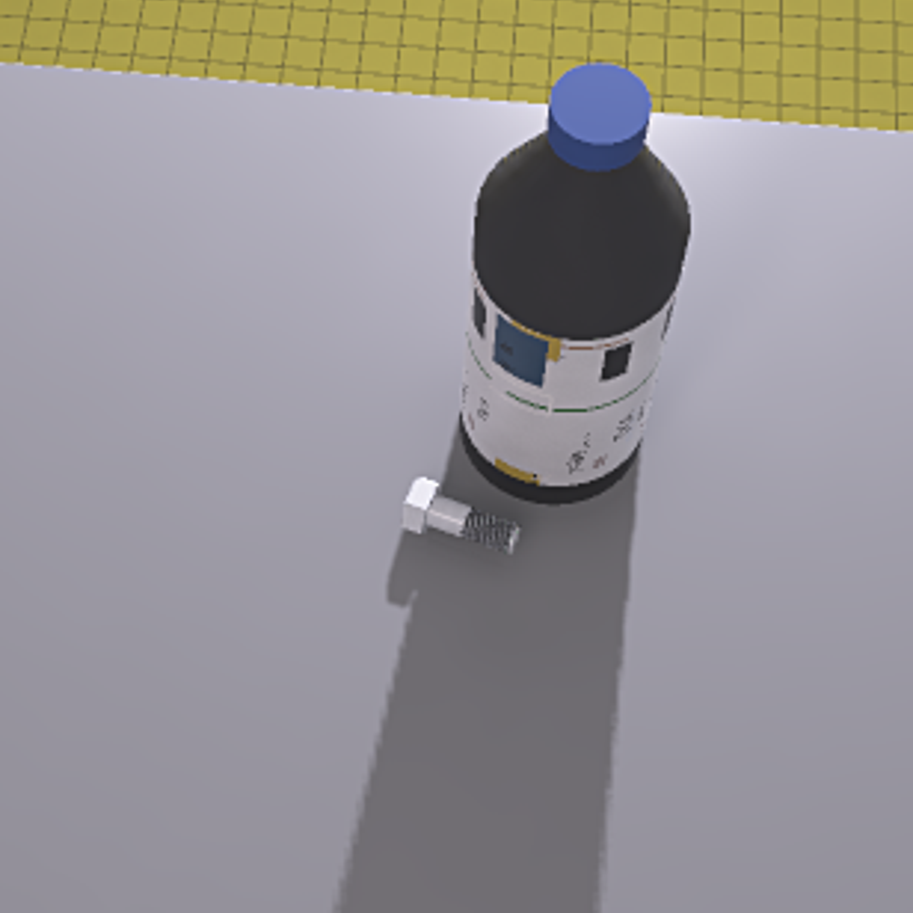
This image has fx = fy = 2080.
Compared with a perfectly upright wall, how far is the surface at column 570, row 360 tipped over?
0°
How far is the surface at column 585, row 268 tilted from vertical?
30°
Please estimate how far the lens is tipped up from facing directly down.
29°
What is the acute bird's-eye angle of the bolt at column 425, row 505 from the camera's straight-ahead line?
73°
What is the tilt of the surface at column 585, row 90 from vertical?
90°
